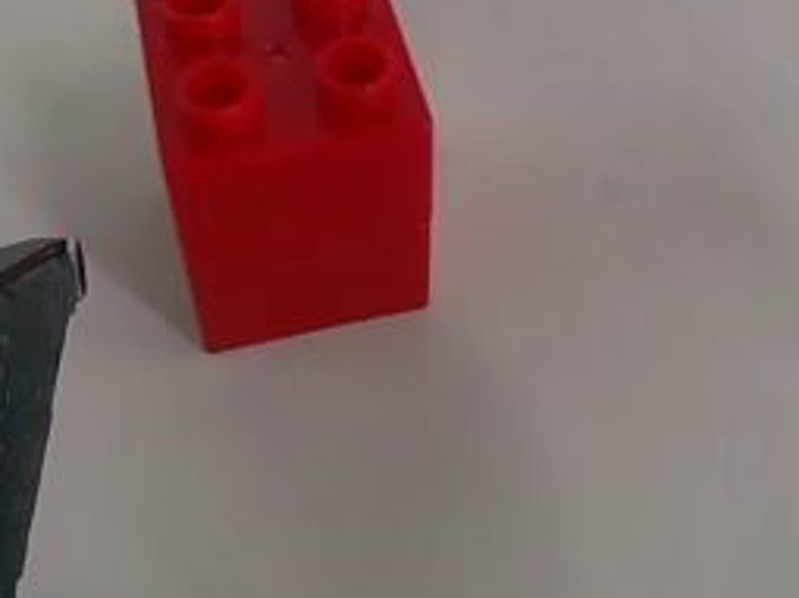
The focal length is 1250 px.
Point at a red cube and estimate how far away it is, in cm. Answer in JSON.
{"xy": [286, 145], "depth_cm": 13.6}
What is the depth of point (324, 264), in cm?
15.1
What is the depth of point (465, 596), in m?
0.138
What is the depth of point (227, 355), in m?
0.160
